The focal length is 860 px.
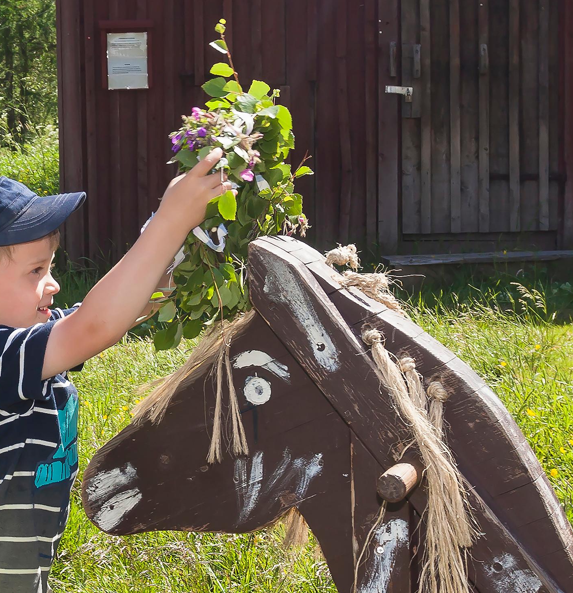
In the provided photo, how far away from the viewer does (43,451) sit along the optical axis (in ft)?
5.41

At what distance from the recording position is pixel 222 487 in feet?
4.71

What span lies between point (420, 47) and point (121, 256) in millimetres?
3006

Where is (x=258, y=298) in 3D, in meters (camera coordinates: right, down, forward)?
(-0.04, 0.00, 1.38)

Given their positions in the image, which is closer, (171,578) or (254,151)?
(254,151)

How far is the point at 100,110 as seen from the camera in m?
7.04

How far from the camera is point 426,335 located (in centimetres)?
140

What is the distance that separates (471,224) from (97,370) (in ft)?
13.6

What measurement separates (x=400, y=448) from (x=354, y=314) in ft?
0.73

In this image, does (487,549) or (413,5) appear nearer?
(487,549)

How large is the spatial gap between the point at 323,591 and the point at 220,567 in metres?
0.36

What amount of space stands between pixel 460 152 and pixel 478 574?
6296 mm

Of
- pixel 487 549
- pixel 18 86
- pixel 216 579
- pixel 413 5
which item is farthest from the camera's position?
pixel 18 86

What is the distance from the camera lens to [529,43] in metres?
7.30

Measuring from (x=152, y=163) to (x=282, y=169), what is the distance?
574 centimetres

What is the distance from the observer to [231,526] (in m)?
1.44

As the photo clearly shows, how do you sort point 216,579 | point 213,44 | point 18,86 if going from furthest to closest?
point 18,86 > point 216,579 > point 213,44

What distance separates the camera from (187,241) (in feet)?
4.90

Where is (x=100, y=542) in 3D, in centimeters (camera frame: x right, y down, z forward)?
(-60, 79, 271)

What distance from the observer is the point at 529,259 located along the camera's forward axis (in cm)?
673

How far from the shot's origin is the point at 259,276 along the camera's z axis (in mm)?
1379

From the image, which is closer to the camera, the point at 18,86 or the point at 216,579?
the point at 216,579

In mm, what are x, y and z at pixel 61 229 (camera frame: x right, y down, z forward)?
(-1956, -581, 7426)
